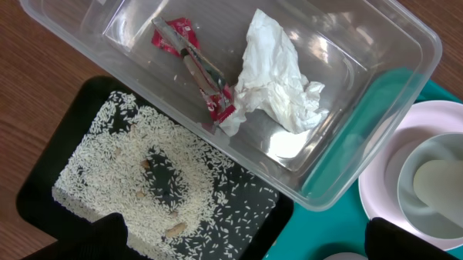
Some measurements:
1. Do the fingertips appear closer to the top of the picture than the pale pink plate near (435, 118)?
No.
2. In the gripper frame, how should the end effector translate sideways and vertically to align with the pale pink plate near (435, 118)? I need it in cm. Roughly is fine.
23 centimeters to the right; 4 centimeters down.
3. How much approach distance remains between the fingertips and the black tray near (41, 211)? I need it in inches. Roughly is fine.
Approximately 7 inches.
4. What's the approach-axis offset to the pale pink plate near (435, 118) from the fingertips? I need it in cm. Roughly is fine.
Approximately 22 centimeters.
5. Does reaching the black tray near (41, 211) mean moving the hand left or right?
Left.
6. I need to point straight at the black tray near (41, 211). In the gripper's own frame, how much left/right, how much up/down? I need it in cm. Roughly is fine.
26 centimeters to the left; 15 centimeters down.
